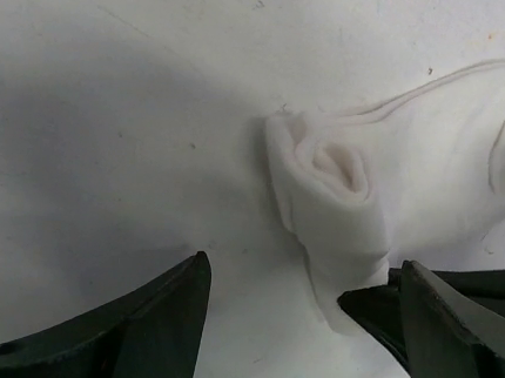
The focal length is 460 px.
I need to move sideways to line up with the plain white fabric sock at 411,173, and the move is 1.8 in right.
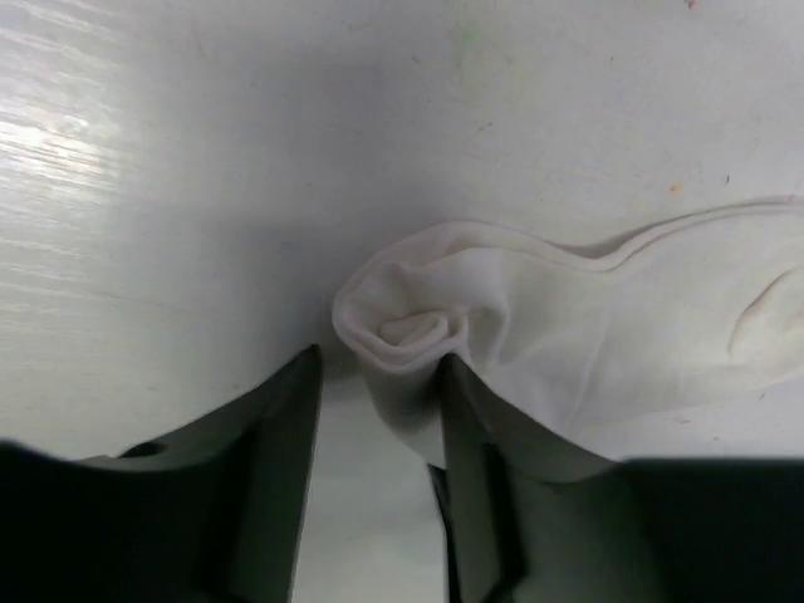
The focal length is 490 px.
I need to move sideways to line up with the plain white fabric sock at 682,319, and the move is 4.7 in right.
